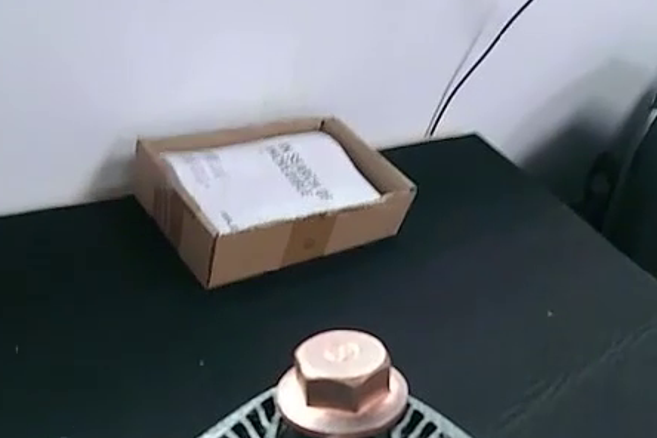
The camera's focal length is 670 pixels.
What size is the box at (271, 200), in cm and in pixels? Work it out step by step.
Physical size ≈ 20.2 cm
Edges: (151, 216), (411, 183)
Size in pixels = √((411 - 151)² + (216 - 183)²) = 262 px
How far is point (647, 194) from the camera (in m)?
0.836
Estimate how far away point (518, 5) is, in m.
0.693
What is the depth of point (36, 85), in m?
0.415
